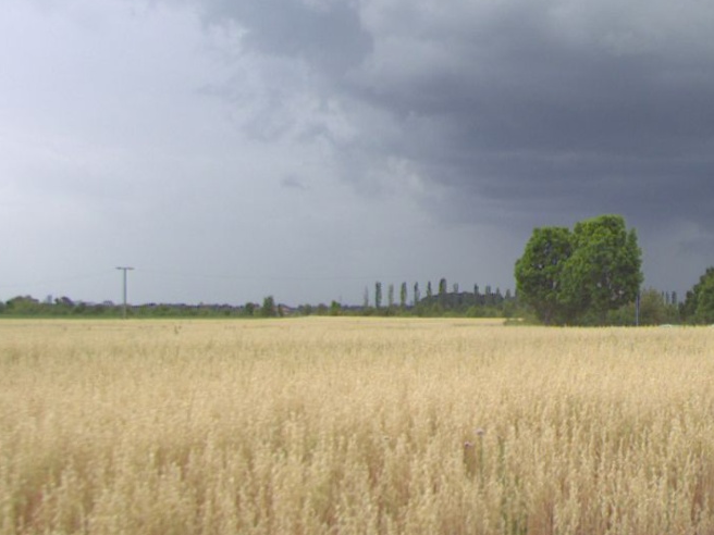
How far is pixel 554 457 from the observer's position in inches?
221

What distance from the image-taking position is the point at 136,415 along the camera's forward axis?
566 centimetres

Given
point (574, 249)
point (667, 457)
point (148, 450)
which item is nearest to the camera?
point (148, 450)

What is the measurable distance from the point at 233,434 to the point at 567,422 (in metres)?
2.29

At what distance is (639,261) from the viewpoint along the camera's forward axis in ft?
232

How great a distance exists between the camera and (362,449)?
224 inches

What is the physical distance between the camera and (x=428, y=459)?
214 inches

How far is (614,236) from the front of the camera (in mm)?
70700

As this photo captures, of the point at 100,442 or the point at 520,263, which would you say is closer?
the point at 100,442

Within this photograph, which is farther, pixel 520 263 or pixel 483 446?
pixel 520 263

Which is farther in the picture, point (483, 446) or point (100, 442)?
point (483, 446)

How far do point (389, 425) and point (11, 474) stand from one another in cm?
210

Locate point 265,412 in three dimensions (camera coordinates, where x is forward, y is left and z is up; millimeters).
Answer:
(5917, 476, -752)

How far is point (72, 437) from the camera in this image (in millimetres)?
5004

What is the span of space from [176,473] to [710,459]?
3.02m

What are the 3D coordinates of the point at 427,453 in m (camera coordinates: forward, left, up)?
(5.44, -0.36, -0.90)

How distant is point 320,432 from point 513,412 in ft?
4.74

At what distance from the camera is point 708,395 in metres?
7.44

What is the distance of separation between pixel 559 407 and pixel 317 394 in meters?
1.65

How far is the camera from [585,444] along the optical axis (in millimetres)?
6083

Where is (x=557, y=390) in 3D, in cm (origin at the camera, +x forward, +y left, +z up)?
(677, -128, -76)

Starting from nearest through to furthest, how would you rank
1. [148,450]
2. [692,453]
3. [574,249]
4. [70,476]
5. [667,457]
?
[70,476]
[148,450]
[667,457]
[692,453]
[574,249]

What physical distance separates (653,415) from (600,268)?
214 ft
